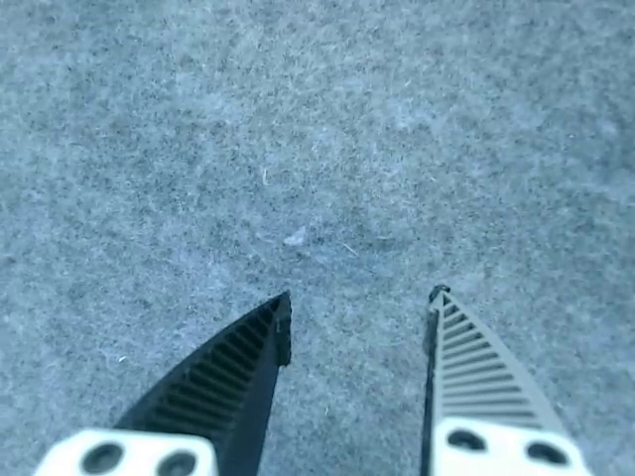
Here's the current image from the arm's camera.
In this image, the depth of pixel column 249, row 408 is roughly 9.4 centimeters.
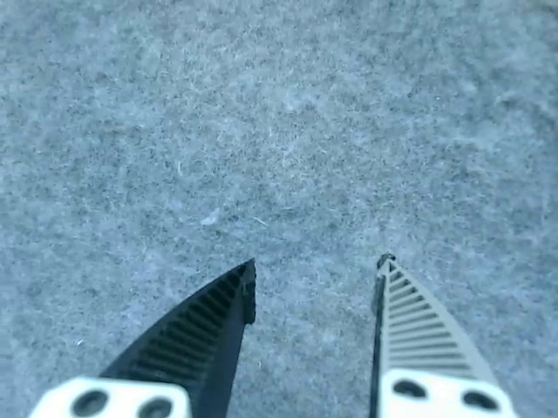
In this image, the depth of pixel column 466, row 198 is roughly 14.0 centimeters.
